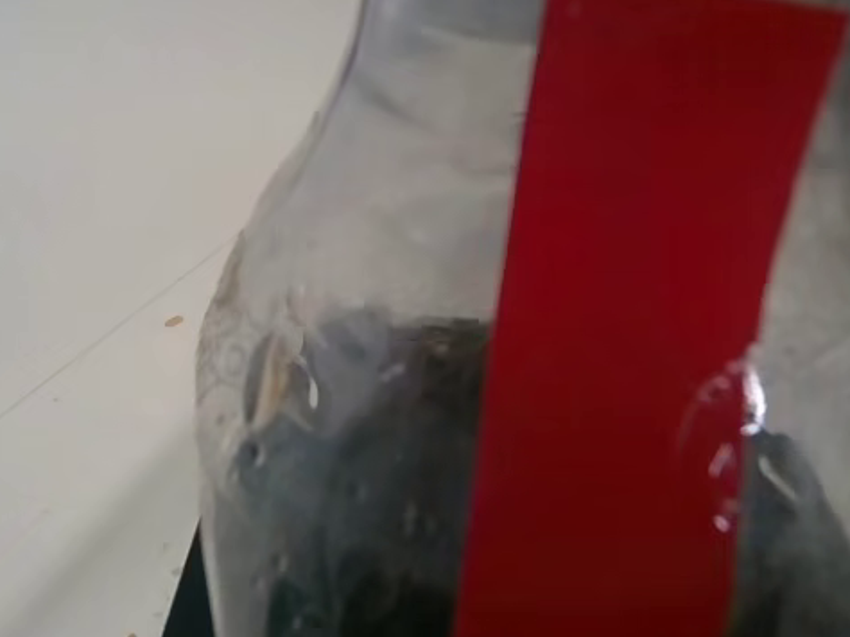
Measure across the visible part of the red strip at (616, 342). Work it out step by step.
Physical size ≈ 2.8 cm
Endpoints: (497, 322), (746, 364)
Size in the image = √((746 − 497)² + (364 − 322)²) = 253 px
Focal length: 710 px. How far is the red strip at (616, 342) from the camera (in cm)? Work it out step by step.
Depth = focal length × physical size ÷ size in the image = 710 × 2.8 ÷ 253 = 7.9 cm
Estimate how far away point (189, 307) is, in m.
0.264
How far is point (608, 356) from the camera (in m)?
0.078
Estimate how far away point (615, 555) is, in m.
0.079
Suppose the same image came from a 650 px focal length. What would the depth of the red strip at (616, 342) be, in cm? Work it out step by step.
Depth = focal length × physical size ÷ size in the image = 650 × 2.8 ÷ 253 = 7.2 cm
